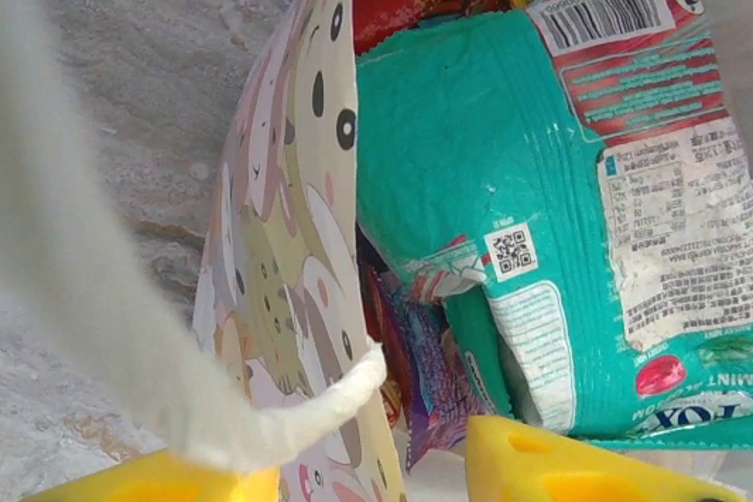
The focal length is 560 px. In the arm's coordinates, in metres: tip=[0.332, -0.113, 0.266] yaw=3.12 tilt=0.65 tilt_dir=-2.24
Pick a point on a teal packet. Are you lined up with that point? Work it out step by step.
Teal packet: pixel (554, 160)
Spot straight below the gripper: (192, 323)
Error right in the picture ≈ 0.061 m
Error up in the picture ≈ 0.057 m
Picture right, in the arm's axes = (cos(yaw), sin(yaw)) = (cos(3.12), sin(3.12)) = (-1.000, 0.022)
Picture up, in the arm's axes = (-sin(yaw), cos(yaw)) = (-0.022, -1.000)
Move = error right * picture right + error up * picture up = 0.061 * (-1.000, 0.022) + 0.057 * (-0.022, -1.000) = (-0.062, -0.056) m
Target = tip + move = (0.332, -0.113) + (-0.062, -0.056) = (0.270, -0.169) m
Length of the move = sqrt((-0.062)^2 + (-0.056)^2) = 0.084 m
Lined up (within 0.02 m)? 0.084 >= 0.02, so no
